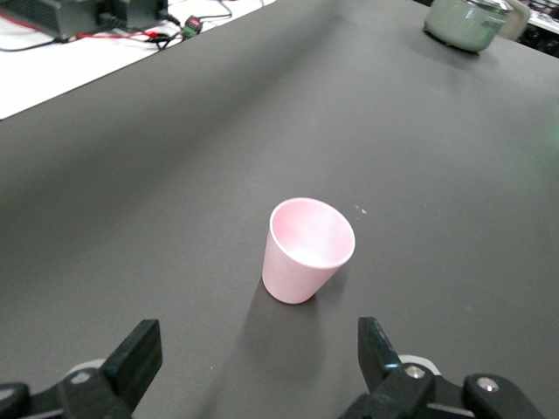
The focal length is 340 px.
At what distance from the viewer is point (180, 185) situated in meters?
0.399

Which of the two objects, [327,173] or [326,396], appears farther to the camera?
[327,173]

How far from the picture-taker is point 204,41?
2.249 feet

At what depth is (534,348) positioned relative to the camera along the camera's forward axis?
36.7 cm

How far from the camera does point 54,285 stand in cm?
28.4

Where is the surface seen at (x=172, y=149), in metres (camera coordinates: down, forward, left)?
(-0.082, 0.437, 0.142)

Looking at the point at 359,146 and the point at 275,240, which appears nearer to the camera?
the point at 275,240

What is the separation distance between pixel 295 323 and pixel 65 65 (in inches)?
20.17

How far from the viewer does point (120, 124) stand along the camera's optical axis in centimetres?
44.6

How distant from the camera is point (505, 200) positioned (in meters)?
0.562

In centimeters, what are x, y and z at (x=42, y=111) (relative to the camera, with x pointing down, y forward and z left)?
(-12.9, 42.5, 30.4)

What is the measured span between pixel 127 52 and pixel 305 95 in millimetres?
321

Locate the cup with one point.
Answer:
(307, 250)

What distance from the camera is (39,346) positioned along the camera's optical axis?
0.822 feet

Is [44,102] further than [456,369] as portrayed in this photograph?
Yes

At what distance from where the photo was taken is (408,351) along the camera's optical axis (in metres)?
0.326

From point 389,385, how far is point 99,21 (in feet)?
2.388

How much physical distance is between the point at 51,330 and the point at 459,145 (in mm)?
699
